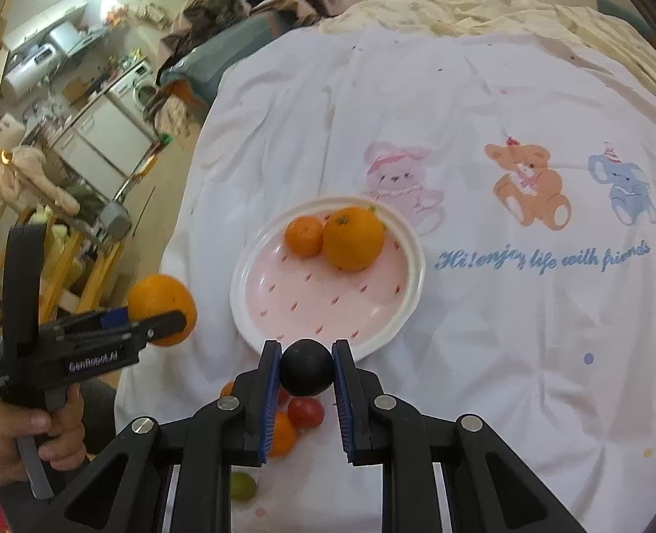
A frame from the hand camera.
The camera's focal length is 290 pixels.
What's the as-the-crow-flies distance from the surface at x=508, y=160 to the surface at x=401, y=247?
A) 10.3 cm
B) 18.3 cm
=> B)
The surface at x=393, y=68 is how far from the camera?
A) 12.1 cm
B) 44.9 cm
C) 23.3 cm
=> B)
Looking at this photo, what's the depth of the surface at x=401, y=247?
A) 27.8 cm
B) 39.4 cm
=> A)
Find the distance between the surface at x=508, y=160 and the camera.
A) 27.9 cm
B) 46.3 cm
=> A)
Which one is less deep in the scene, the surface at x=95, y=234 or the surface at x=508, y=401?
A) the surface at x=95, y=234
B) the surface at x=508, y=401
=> B)
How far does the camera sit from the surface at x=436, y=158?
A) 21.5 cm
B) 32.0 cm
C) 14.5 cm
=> B)
